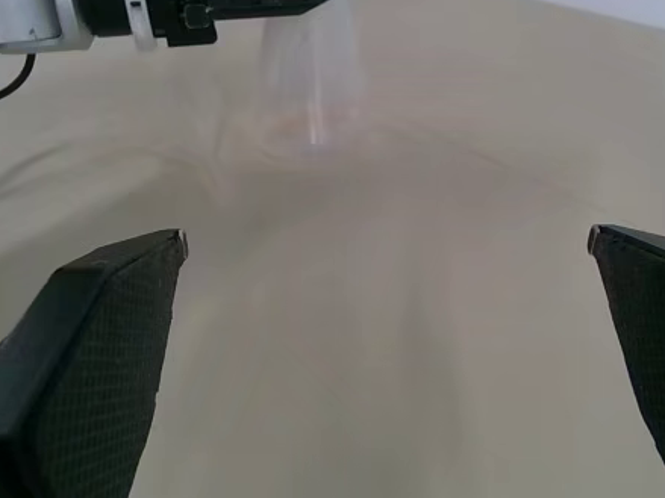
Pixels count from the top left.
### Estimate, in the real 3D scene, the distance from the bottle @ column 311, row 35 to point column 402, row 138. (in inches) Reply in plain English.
Point column 402, row 138 lies at a distance from the bottle @ column 311, row 35 of about 3.4 in.

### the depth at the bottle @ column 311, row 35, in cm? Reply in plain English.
The bottle @ column 311, row 35 appears at a camera distance of 34.4 cm.

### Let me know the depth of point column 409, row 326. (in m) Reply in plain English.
The z-distance from the camera to point column 409, row 326 is 0.243 m.

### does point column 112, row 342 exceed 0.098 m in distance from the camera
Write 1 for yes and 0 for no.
0

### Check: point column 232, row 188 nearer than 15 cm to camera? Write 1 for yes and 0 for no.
0

